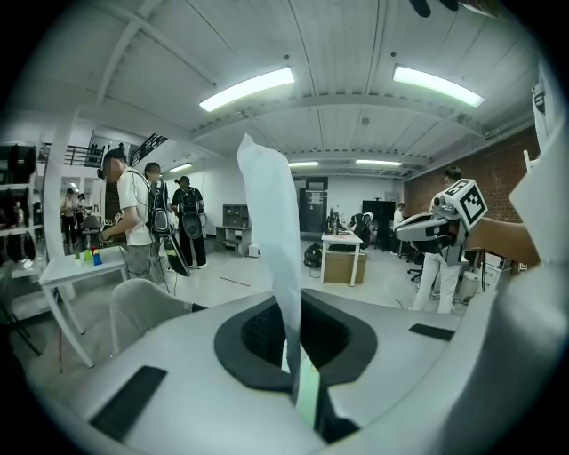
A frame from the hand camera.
Figure out the depth difference between the spot at pixel [349, 189] and the closer spot at pixel [300, 99]
1) 5.1 ft 2) 20.1 ft 3) 10.1 ft
Answer: 3) 10.1 ft
How far back is the spot at pixel [330, 191] relative to the spot at pixel [329, 127], as seen by the camera?
1) 4.5 ft 2) 8.5 ft
Answer: 2) 8.5 ft
How far does the camera sit from the spot at pixel [236, 114]?
1) 6.2 ft 2) 12.6 ft
Answer: 1) 6.2 ft
nearer the camera? the spot at pixel [316, 198] or the spot at pixel [201, 285]
1) the spot at pixel [201, 285] 2) the spot at pixel [316, 198]
Answer: 1) the spot at pixel [201, 285]
How far is it from the spot at pixel [316, 198] over to the spot at pixel [236, 114]?
1) 55.7 ft 2) 27.0 ft 3) 13.1 ft 4) 114.8 ft
Answer: 3) 13.1 ft
